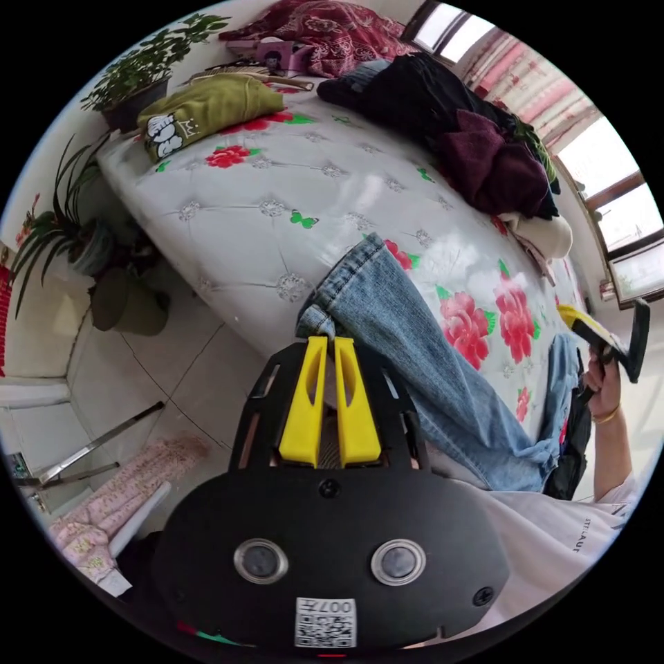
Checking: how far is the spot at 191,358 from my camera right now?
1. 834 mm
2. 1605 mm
1

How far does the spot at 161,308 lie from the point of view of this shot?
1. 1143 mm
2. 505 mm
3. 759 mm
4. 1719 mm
3

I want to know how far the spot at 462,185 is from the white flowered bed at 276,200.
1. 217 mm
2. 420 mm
2

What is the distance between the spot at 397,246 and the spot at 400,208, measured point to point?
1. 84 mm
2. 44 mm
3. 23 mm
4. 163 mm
1

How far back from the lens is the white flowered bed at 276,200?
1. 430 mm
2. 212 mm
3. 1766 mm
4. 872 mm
2

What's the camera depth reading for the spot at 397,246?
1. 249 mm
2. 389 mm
1

